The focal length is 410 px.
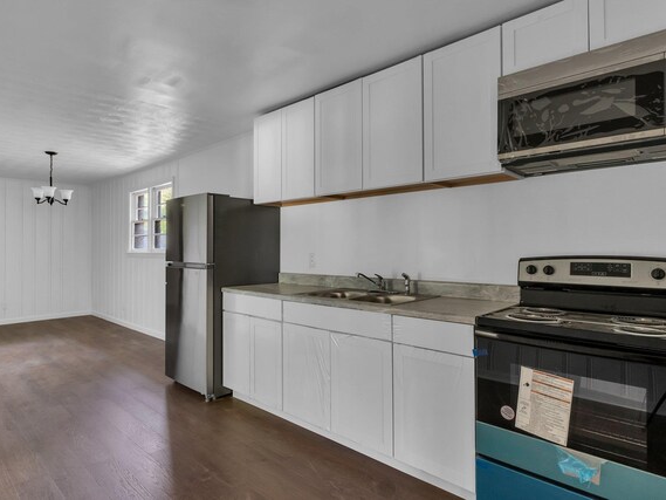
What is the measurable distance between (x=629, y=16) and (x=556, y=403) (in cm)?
170

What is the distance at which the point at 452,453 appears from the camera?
6.79ft

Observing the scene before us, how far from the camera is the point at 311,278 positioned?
3.69m

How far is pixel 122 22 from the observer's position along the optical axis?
2.22m

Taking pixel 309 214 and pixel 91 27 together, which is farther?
pixel 309 214

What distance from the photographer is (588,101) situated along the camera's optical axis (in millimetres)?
1844

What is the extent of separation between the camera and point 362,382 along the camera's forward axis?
8.10 ft

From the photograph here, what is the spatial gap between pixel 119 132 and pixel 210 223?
1.74 metres

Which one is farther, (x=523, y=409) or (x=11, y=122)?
(x=11, y=122)

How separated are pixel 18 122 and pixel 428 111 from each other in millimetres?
3891

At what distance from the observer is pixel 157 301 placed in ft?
19.3

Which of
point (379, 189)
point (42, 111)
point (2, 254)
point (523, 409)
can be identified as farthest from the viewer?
point (2, 254)

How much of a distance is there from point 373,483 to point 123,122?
3.79m

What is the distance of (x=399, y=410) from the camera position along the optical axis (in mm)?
2282

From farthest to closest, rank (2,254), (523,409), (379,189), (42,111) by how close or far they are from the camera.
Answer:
(2,254) → (42,111) → (379,189) → (523,409)

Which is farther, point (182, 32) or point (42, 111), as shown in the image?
point (42, 111)

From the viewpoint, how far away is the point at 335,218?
3520 millimetres

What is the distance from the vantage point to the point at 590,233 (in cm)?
219

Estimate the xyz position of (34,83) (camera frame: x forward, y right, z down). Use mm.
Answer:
(3033, -2215, -1234)

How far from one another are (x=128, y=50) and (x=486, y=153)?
2.24 meters

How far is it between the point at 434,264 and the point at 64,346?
5189mm

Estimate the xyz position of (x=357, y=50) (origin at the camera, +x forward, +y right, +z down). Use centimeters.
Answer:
(258, 15, -125)

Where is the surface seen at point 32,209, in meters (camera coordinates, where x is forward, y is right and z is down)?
(7.23, -5.32, -0.72)
